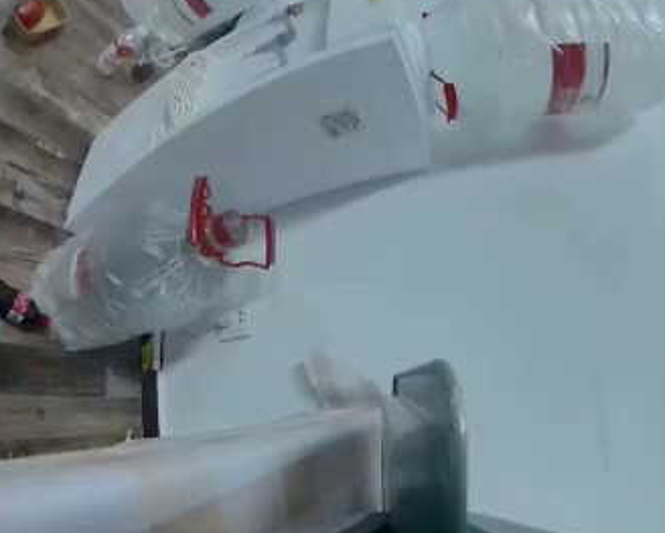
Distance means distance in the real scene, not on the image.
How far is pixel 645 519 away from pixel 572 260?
0.462m

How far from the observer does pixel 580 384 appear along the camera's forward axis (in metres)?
0.352

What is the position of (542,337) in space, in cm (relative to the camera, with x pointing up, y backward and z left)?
(-9.8, -40.8, -33.3)

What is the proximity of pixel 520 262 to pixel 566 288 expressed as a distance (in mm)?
92

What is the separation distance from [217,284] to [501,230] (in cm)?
52.6

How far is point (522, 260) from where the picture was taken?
471 mm

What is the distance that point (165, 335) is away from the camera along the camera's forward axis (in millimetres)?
779

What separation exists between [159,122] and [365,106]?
15.03 inches

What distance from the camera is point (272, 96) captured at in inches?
18.75

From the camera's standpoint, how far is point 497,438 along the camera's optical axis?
0.374 m

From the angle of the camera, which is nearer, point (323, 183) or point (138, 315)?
point (138, 315)

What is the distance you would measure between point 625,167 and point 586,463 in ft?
1.850

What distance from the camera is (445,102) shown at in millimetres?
524

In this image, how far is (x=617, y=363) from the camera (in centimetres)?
33.7

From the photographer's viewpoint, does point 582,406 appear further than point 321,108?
No

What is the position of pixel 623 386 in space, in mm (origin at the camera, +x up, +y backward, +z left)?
(-158, -318, -450)

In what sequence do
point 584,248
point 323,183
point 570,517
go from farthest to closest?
point 323,183, point 584,248, point 570,517

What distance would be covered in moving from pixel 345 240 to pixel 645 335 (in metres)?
0.575

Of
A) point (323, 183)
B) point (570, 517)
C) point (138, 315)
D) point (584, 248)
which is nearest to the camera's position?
point (570, 517)

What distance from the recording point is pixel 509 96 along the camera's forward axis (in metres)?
0.478

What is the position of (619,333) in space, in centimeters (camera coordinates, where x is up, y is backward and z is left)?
(-7.7, -35.3, -45.4)

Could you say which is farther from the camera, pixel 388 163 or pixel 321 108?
pixel 388 163

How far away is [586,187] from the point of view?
469 mm
